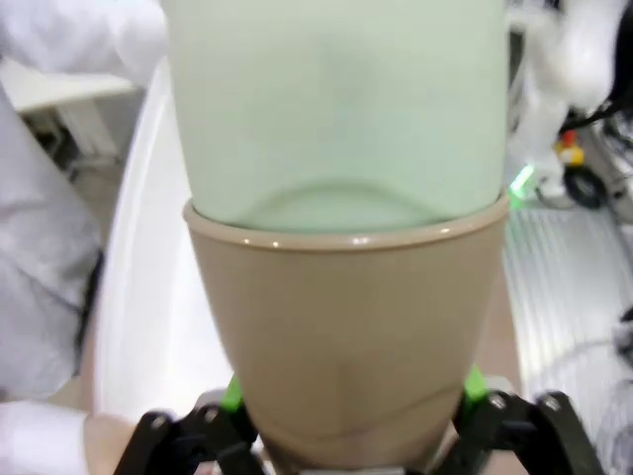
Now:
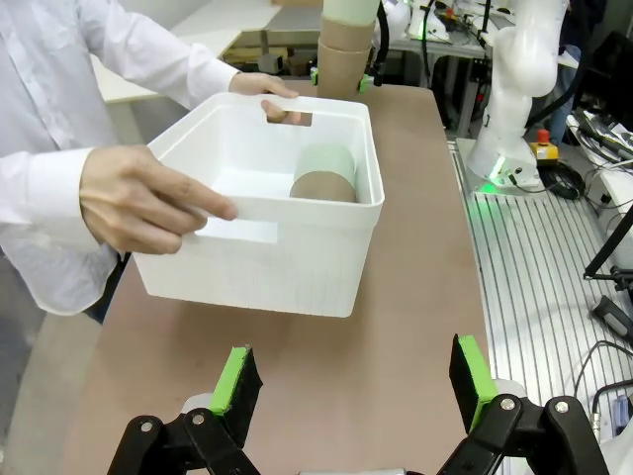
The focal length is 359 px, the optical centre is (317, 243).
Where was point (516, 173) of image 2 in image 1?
[541, 183]
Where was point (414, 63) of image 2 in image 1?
hidden
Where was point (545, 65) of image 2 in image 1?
[597, 74]
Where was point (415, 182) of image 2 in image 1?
hidden
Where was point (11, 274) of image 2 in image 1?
out of view
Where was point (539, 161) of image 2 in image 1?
[561, 166]
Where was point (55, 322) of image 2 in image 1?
hidden
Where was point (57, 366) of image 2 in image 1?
hidden
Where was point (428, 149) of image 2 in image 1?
hidden
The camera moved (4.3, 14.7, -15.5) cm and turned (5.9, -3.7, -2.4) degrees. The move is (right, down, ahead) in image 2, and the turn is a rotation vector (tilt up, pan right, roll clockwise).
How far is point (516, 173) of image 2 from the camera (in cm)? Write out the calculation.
Match in image 1: (541, 183)
Lens distortion: too large to triangulate
Depth by eye ≈ 86.6 cm
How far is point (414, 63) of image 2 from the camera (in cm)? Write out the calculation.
Match in image 1: hidden, so can't triangulate
Depth by eye ≈ 225.9 cm
